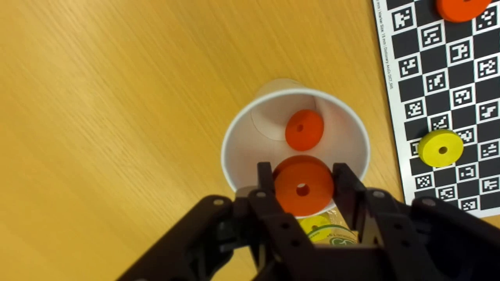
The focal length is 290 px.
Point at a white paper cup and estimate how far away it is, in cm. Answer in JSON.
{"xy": [254, 143], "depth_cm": 25.1}
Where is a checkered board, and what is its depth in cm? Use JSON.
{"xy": [440, 53], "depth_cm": 24.0}
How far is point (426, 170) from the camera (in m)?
0.285
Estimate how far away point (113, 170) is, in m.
0.306
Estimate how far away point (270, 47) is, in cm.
25.2
